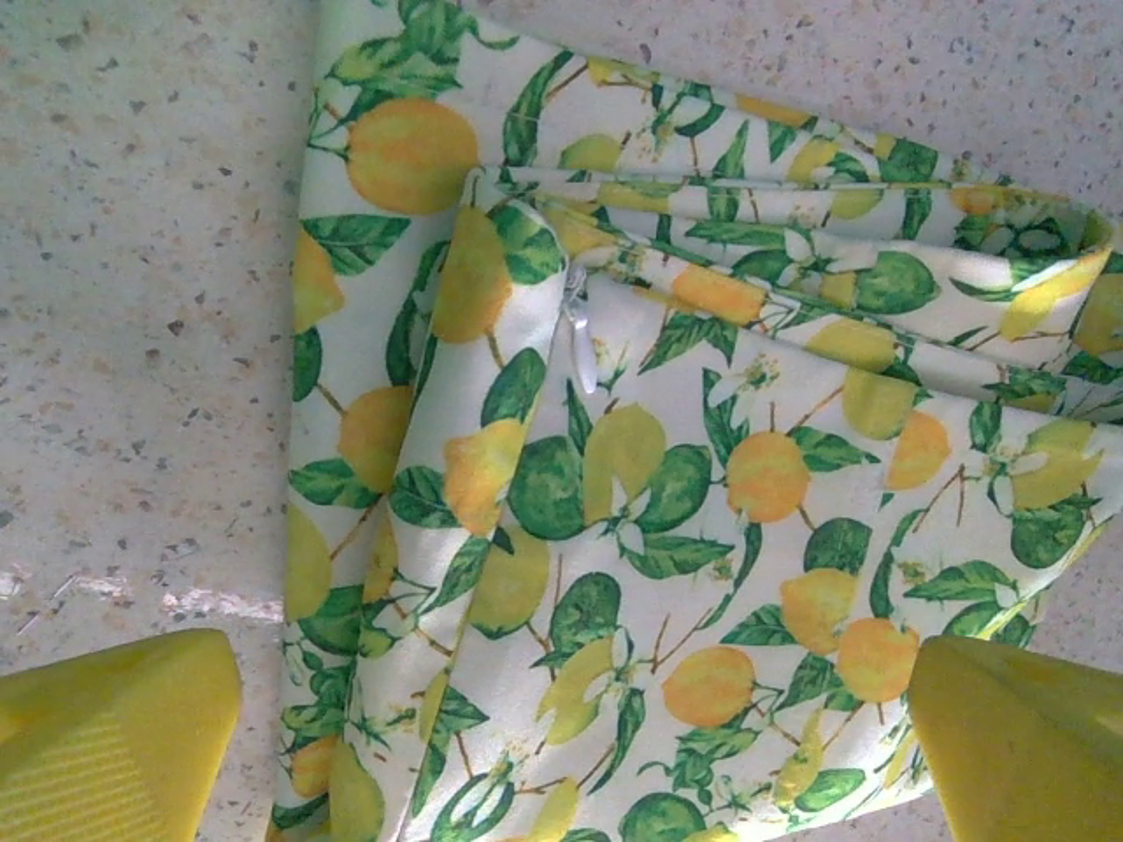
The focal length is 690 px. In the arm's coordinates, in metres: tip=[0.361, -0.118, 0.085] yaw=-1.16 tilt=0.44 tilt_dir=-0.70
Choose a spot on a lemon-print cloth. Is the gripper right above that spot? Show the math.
Lemon-print cloth: at (629, 606)
Spot straight below the gripper: (491, 548)
Gap right in the image ≈ 0.033 m
Gap up in the image ≈ -0.024 m
Image right, in the arm's axes = (cos(yaw), sin(yaw)) = (cos(-1.16), sin(-1.16)) = (0.399, -0.917)
Image up, in the arm's axes = (-sin(yaw), cos(yaw)) = (0.917, 0.399)
Move = gap right × image right + gap up × image up = 0.033 × (0.399, -0.917) + (-0.024) × (0.917, 0.399) = (-0.009, -0.040) m
Goal = tip + move = (0.361, -0.118) + (-0.009, -0.040) = (0.352, -0.158) m
Length of the move = √((-0.009)² + (-0.040)²) = 0.041 m
Lined up (within 0.02 m)? 0.041 ≥ 0.02, so no
